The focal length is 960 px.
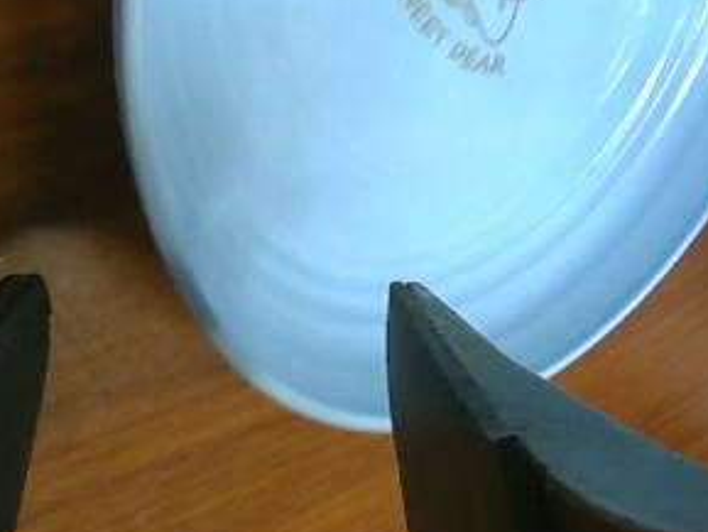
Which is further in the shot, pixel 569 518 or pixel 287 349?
pixel 287 349

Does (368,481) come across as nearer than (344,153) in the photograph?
No

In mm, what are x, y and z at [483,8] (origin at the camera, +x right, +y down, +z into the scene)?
(27, -54, 198)

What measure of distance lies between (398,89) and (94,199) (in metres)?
0.066

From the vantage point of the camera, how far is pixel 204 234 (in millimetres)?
165

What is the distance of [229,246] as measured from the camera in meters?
0.174

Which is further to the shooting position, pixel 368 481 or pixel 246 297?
pixel 368 481

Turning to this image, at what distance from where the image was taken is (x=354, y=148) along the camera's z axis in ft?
0.622

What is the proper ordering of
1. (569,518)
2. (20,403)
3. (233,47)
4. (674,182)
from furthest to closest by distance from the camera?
1. (674,182)
2. (233,47)
3. (20,403)
4. (569,518)

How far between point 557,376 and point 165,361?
0.148 meters

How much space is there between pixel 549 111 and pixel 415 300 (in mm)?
109

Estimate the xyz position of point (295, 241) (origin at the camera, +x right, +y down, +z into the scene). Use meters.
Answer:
(-0.012, -0.005, 0.189)

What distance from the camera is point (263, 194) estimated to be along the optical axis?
0.178 meters

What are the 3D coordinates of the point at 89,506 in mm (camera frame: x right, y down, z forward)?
(-53, 48, 194)

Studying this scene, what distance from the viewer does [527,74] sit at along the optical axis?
8.55 inches

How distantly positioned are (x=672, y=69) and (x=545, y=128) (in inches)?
1.69

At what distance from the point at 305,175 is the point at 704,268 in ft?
0.660

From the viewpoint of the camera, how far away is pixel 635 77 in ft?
0.799

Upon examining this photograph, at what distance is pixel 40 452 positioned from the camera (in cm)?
17.9

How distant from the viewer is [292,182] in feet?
0.597

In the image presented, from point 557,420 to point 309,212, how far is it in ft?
0.328

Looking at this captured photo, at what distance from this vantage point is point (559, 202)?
24.5cm

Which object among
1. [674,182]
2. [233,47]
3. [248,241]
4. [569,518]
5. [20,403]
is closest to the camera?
[569,518]
